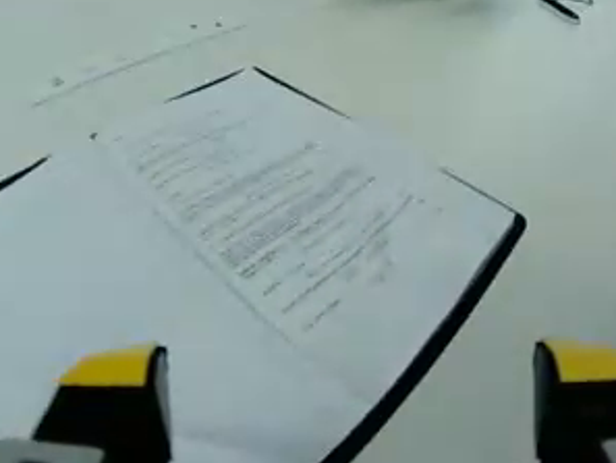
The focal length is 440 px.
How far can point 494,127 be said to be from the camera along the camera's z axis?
404mm

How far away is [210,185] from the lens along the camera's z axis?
310mm

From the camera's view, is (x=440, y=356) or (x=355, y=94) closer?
(x=440, y=356)

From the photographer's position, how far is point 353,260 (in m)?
0.27

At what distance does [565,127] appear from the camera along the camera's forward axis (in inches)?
16.44

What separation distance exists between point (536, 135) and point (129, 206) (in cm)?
38.6

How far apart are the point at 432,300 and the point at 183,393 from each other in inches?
5.94

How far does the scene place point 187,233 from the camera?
27.9cm

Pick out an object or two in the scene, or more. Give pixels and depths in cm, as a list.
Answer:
- folder (245, 254): 27.2 cm

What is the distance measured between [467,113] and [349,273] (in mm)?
253

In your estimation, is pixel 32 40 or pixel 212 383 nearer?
pixel 212 383

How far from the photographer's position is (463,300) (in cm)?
26.7

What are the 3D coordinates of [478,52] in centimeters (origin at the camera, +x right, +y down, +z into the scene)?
(23.5, -24.2, 53.6)

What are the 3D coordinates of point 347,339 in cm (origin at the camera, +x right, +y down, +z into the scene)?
(2.0, 6.0, 23.5)

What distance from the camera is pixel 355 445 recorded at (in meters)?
0.20

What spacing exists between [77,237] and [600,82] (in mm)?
683

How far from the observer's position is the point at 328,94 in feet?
1.39
